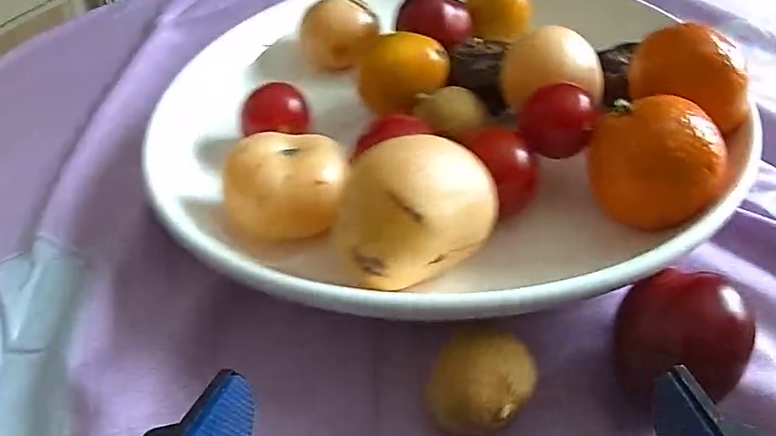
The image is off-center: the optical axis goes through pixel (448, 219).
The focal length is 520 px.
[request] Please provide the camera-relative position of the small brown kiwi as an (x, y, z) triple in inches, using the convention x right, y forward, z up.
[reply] 0.3, 4.9, -1.5
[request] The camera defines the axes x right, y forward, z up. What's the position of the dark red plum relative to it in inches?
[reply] 2.3, 4.6, -1.0
